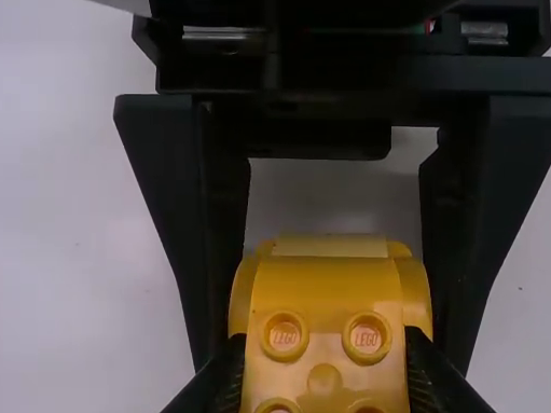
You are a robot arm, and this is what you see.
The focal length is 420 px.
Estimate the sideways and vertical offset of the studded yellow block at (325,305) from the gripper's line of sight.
left 0.0 in / up 0.6 in

